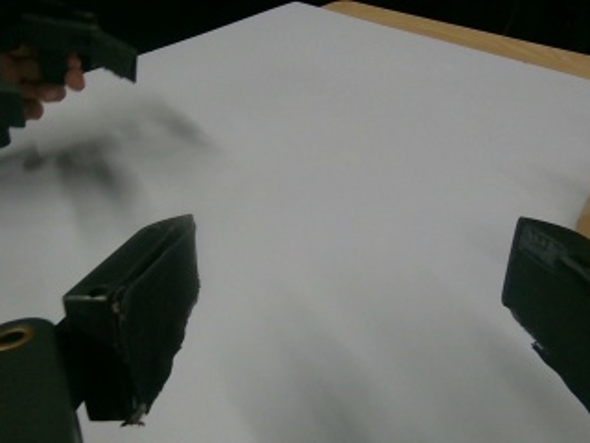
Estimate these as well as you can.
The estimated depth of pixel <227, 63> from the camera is 48.7 centimeters.
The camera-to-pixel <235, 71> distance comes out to 46.8 centimeters.
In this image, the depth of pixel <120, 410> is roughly 6.9 centimeters.
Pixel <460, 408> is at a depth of 16.9 centimeters.
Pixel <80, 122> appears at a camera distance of 42.6 centimeters.
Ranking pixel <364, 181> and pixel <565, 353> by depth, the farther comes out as pixel <364, 181>.
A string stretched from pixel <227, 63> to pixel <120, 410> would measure 47.6 centimeters.
